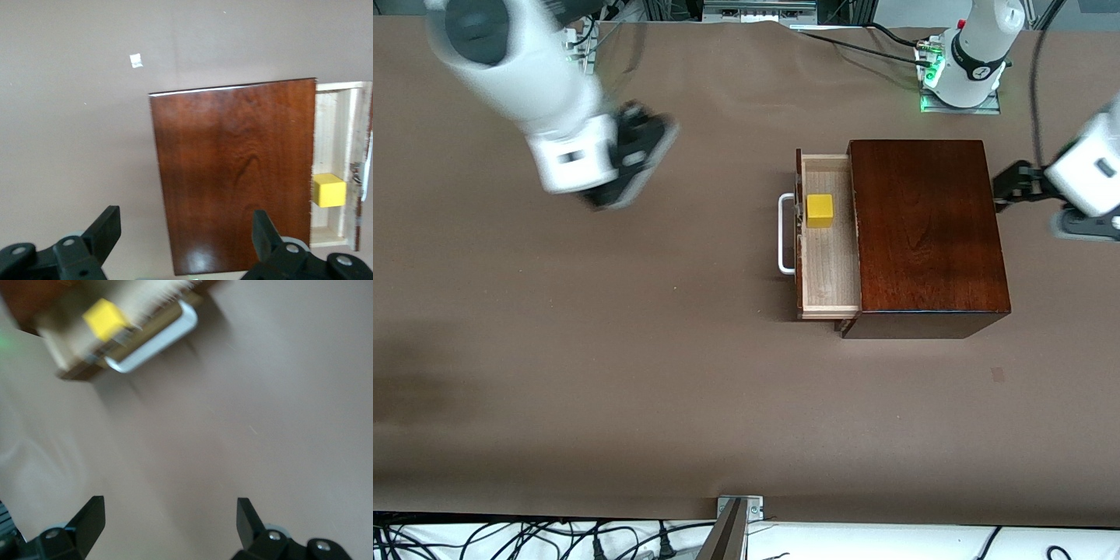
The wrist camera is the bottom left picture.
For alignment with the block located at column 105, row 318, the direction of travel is left.
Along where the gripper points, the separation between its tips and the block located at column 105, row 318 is 23.3cm.
